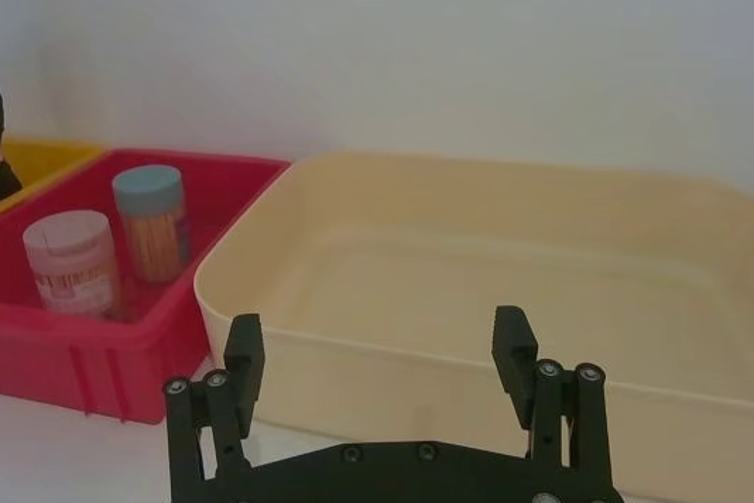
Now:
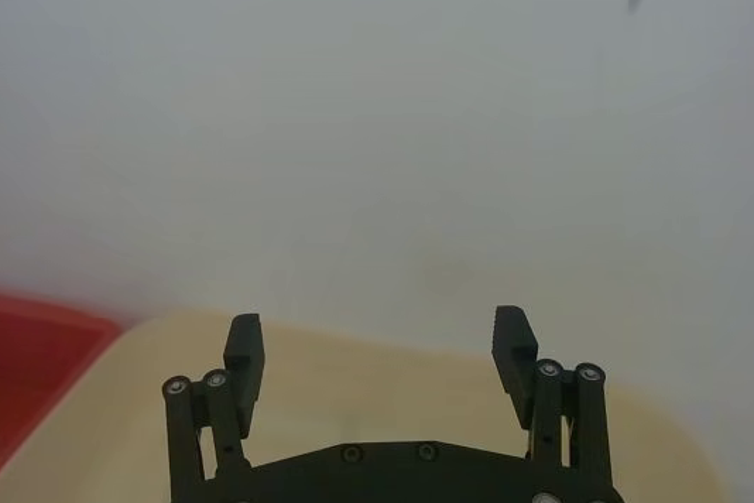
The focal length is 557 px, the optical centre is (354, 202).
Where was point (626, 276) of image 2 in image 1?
[708, 115]
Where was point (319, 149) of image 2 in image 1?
[464, 29]
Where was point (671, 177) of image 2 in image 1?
[740, 24]
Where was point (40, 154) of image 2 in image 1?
[251, 55]
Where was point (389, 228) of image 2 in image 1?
[515, 91]
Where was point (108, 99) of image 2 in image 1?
[307, 5]
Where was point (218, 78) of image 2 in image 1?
out of view
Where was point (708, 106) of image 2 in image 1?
out of view
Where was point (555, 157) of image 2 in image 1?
[646, 17]
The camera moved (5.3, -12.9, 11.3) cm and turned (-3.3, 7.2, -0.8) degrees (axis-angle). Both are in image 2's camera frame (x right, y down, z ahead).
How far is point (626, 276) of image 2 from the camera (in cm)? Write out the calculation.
Same point in image 1: (708, 115)
Lens distortion: small
Without the rotation = (708, 115) rotated by (3.3, -7.2, 0.8) degrees = (621, 93)
Shift in y = 93 - 276 = -183 px
Pixels from centre = 93 - 202 = -109 px
Depth = (focal length · move down - pixels from centre · move ahead) / shift = (557 · (-12.9) - (-109) · 11.3) / (-183) = (-7185.3 - (-1231.7)) / (-183) = -5953.6 / (-183) = 32.5 cm
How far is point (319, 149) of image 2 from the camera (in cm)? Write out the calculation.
Same point in image 1: (464, 29)
Lens distortion: small
Without the rotation = (464, 29) rotated by (3.3, -7.2, 0.8) degrees = (397, -2)
Shift in y = -2 - 149 = -151 px
Pixels from centre = -2 - 202 = -204 px
Depth = (focal length · move down - pixels from centre · move ahead) / shift = (557 · (-12.9) - (-204) · 11.3) / (-151) = (-7185.3 - (-2305.2)) / (-151) = -4880.1 / (-151) = 32.3 cm
